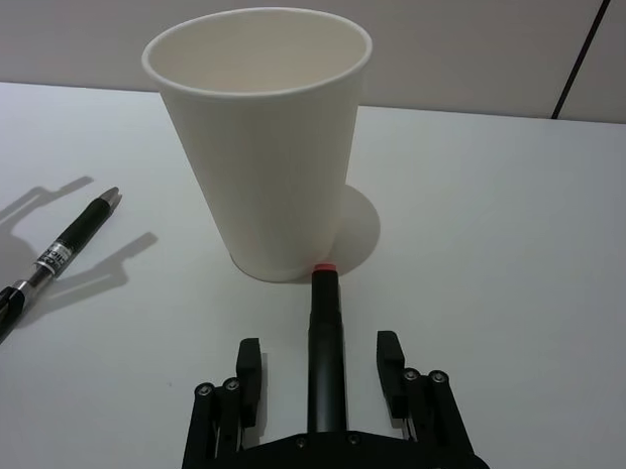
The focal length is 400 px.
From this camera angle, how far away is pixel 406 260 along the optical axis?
0.223 m

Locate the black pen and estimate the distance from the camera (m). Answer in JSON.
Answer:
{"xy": [50, 262], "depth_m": 0.213}

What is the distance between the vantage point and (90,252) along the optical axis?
23.1cm

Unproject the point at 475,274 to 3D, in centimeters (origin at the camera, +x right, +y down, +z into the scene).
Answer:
(8.8, 2.2, 21.5)

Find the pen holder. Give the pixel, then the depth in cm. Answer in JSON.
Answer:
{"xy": [263, 143], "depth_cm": 13.5}

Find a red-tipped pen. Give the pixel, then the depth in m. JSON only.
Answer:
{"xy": [326, 305], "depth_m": 0.181}

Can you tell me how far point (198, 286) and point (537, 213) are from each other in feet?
0.682

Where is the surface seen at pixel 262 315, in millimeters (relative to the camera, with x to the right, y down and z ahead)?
(-26, 41, 200)

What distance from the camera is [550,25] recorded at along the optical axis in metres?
0.275

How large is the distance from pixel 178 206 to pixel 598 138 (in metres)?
0.308

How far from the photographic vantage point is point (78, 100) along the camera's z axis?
35.9 centimetres

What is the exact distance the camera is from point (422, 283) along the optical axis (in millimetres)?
212

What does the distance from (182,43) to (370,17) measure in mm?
177

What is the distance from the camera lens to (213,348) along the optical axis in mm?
187

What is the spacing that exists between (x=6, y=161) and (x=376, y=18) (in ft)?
0.975

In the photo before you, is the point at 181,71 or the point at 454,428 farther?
the point at 181,71

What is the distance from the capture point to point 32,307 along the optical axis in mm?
204

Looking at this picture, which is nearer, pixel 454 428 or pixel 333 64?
pixel 454 428

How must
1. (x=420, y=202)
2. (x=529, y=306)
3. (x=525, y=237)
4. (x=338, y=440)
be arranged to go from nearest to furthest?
(x=338, y=440), (x=529, y=306), (x=525, y=237), (x=420, y=202)

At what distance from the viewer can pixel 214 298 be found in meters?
0.208
